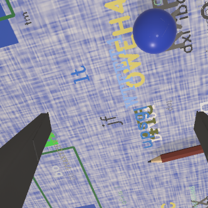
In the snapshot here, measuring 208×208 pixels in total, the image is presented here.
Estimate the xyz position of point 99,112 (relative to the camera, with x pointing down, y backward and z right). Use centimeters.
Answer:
(0.9, -22.9, -0.3)

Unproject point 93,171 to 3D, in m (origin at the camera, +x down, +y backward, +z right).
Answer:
(0.077, -0.265, -0.011)

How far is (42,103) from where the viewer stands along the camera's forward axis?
9.05 inches

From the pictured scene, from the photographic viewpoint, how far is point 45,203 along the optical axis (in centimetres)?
29.5

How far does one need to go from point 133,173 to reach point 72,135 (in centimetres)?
8.4

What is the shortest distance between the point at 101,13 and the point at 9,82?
0.106m

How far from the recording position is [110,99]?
8.72 inches

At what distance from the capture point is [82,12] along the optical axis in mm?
188

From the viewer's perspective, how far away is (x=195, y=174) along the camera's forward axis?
0.840ft

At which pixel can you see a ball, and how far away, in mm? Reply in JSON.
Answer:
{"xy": [154, 30], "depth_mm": 157}

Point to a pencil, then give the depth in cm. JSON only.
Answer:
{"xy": [198, 149], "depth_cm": 23.0}

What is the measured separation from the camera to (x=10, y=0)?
0.189 metres

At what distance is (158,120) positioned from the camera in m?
0.227

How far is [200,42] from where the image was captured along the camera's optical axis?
189 millimetres
